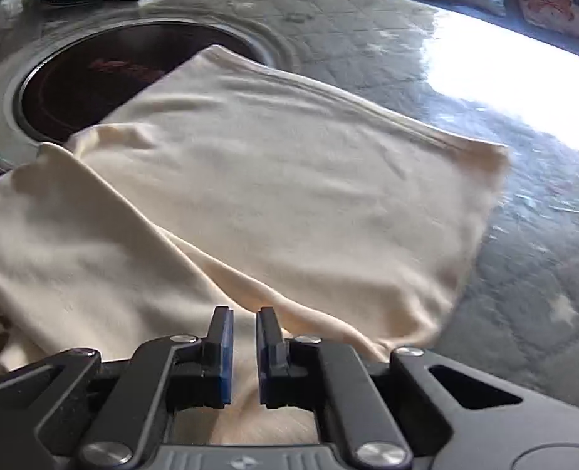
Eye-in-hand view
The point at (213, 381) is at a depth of 4 inches.
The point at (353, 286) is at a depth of 10 inches.
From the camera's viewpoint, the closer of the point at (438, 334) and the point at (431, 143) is the point at (438, 334).
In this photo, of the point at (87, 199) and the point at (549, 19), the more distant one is the point at (549, 19).
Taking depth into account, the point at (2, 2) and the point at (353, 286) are 26 inches apart.
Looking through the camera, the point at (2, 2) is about 21 inches away.
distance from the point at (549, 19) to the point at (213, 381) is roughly 74 inches
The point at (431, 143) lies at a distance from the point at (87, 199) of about 10 inches.
